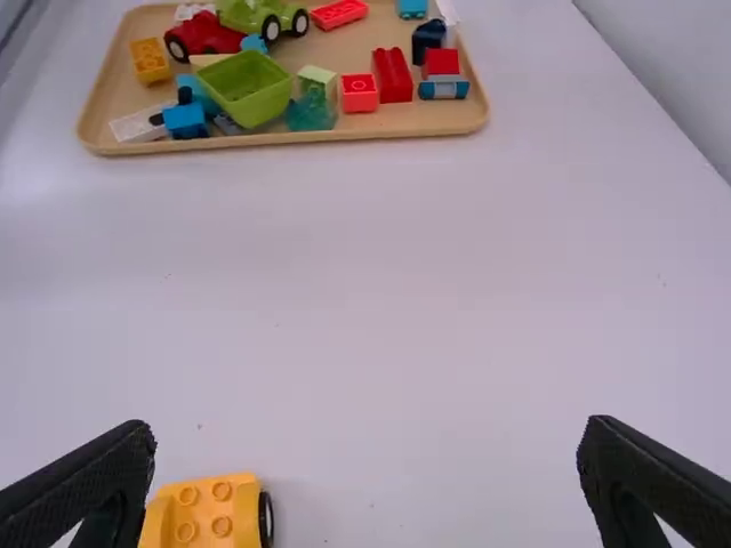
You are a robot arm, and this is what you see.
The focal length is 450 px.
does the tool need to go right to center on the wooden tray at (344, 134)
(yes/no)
no
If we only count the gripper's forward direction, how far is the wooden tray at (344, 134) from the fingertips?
348 millimeters
